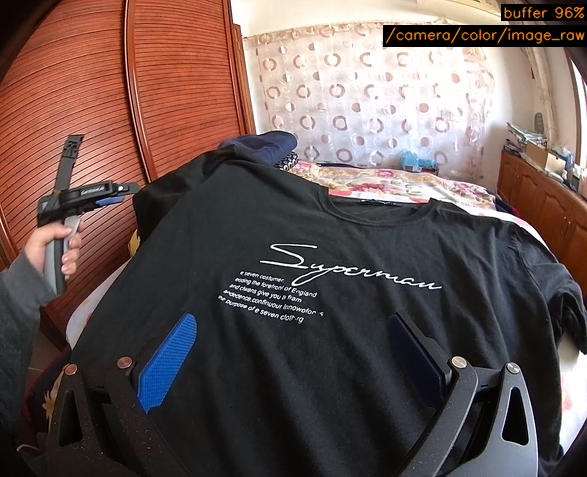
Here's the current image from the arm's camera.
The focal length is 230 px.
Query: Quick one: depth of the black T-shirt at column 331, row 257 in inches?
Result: 10
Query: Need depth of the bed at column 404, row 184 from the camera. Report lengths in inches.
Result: 43
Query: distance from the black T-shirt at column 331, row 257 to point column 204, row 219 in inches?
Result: 7
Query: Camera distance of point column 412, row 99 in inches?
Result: 54
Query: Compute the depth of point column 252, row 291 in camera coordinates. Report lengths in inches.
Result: 9
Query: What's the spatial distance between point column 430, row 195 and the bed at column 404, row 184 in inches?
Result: 7
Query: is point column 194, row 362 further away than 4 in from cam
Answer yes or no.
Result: Yes
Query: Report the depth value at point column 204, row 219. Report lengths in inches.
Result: 13
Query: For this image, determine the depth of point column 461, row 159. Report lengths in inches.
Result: 56
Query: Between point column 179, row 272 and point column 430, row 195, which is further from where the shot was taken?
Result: point column 430, row 195
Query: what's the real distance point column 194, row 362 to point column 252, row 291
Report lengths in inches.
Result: 4
